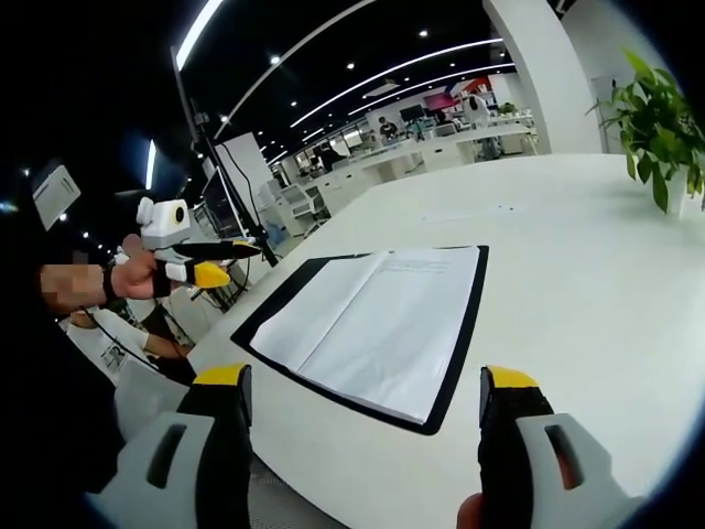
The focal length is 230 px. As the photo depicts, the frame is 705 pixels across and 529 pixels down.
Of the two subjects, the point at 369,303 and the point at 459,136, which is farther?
the point at 459,136

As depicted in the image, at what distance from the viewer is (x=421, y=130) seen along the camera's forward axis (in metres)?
4.974

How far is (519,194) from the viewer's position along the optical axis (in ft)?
1.567

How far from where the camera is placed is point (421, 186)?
0.857m

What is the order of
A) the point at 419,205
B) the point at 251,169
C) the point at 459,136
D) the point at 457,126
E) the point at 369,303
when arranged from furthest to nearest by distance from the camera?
the point at 251,169
the point at 457,126
the point at 459,136
the point at 419,205
the point at 369,303

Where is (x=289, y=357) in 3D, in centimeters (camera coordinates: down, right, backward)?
(13.4, -11.1, -32.4)

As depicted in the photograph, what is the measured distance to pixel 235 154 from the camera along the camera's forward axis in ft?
12.594

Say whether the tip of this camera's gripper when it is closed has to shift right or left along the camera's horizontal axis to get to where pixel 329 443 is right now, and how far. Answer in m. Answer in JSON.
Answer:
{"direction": "left", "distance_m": 0.037}

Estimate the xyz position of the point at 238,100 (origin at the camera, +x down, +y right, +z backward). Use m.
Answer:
(-2.867, -2.095, -2.756)

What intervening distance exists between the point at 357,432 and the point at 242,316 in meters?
0.454

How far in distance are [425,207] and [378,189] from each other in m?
0.547

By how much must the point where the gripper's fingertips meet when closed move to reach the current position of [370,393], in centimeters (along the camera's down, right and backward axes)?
(6.7, 0.5, -9.1)

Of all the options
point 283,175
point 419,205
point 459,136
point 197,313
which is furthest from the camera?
point 283,175

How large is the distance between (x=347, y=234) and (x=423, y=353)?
0.526 m

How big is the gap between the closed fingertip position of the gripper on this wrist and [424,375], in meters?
0.116

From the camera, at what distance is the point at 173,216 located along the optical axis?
0.781 feet

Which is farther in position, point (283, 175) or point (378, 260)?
point (283, 175)

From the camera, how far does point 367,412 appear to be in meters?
0.213

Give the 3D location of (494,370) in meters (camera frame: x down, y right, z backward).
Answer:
(0.062, 0.081, -0.116)

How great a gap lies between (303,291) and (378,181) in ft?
8.930

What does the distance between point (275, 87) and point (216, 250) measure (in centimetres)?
465.4

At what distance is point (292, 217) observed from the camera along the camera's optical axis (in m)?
3.610

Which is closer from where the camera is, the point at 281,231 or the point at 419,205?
the point at 419,205

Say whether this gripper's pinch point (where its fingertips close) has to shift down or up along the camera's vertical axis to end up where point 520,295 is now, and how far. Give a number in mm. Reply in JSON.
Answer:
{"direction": "up", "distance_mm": 28}

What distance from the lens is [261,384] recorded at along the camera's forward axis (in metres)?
0.306

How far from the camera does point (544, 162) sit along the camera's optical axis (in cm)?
61.1

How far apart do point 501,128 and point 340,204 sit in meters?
2.305
